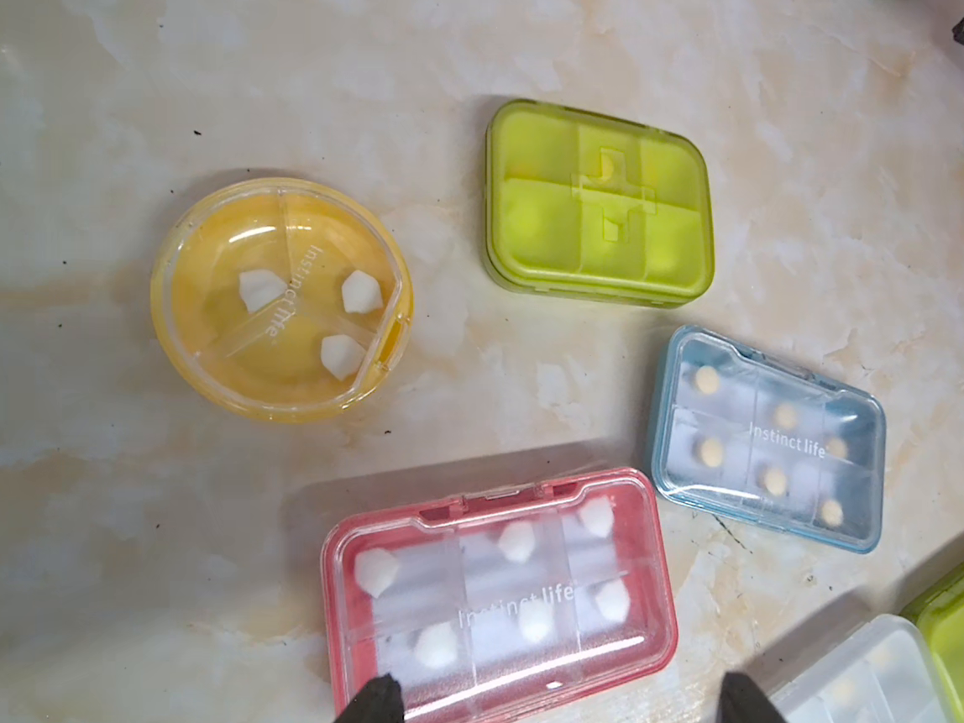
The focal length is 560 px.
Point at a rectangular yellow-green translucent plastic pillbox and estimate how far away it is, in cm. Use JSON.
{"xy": [599, 218], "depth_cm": 22.1}
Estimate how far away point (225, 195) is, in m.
0.176
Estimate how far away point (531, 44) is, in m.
0.247
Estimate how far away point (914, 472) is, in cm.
28.4
